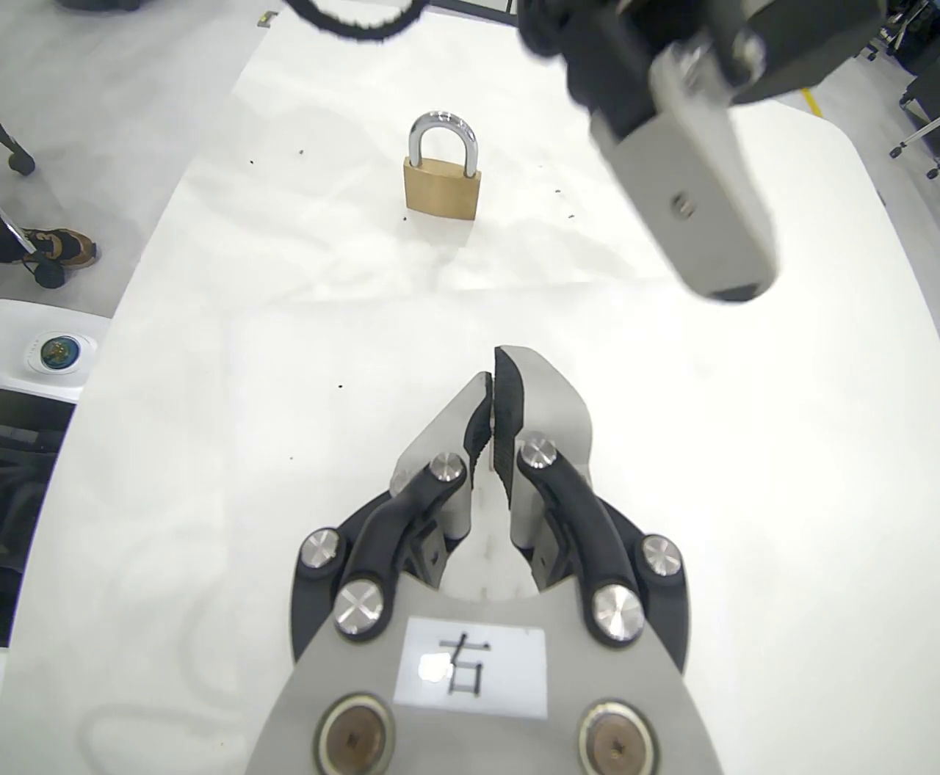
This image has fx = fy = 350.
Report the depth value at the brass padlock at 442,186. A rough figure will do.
21 centimeters.

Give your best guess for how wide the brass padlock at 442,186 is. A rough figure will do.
4 centimeters.

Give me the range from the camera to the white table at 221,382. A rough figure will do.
17 centimeters.

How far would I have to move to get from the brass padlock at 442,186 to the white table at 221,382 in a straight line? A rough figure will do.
16 centimeters.

